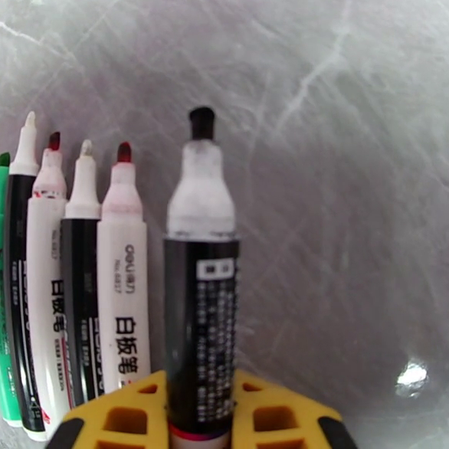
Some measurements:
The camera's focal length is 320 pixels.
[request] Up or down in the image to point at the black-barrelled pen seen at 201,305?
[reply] up
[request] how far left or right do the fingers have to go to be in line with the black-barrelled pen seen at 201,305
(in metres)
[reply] left: 0.003 m
